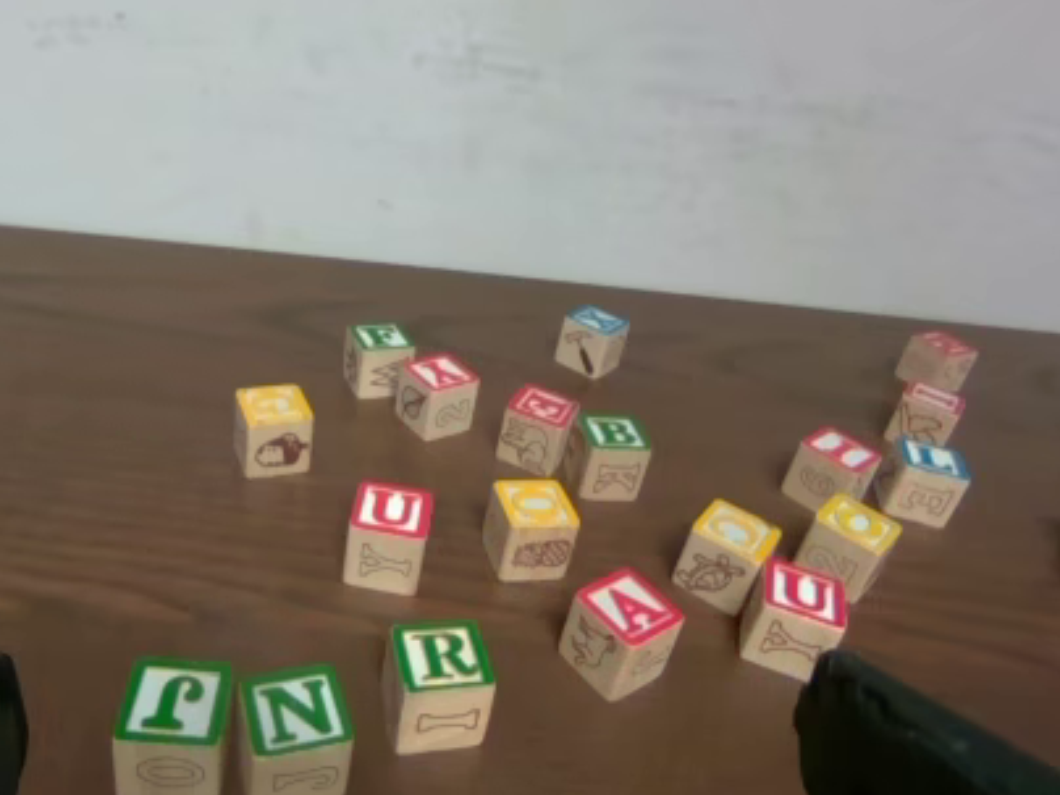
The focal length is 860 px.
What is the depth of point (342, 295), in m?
0.56
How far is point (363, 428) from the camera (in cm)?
43.5
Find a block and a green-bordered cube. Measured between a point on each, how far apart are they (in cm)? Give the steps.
Block: pixel (174, 712), depth ~ 24.7 cm
Green-bordered cube: pixel (436, 675), depth ~ 27.1 cm
Offset in the image plane ~ 7.7 cm
Depth offset = 27.1 - 24.7 = 2.4 cm
Distance = sqrt(offset in the image plane**2 + depth offset**2) = sqrt(7.7**2 + 2.4**2) = 8.1 cm
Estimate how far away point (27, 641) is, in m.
0.30
